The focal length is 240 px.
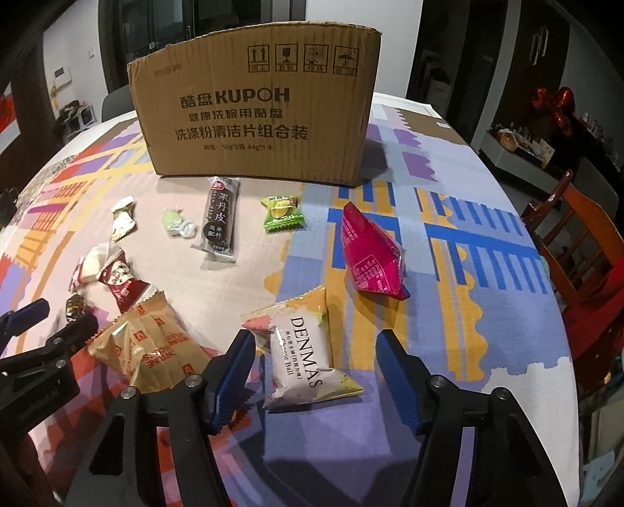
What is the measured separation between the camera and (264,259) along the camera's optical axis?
0.17 metres

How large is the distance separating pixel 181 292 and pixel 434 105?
12.080 ft

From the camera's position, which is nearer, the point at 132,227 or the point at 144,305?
the point at 144,305

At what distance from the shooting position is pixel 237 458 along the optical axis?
0.09 m

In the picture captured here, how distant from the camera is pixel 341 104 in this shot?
0.496 feet

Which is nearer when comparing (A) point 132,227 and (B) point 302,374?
(B) point 302,374

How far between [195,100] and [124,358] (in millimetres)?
204

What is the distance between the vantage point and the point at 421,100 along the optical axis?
99.19 inches

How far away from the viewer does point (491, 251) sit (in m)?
0.18

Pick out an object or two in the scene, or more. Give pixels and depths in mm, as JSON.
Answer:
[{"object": "cardboard box", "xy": [257, 112], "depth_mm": 164}]

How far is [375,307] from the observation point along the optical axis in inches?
5.92

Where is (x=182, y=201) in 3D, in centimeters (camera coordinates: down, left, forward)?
(-6.7, 13.2, 20.6)

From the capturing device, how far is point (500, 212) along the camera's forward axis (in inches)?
8.83

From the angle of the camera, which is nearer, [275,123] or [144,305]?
[144,305]

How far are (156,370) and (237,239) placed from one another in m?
0.12

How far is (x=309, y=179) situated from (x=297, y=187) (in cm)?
1.4

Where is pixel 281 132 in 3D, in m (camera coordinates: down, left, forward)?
(-0.115, 0.028, 0.179)

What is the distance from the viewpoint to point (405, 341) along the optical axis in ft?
0.45
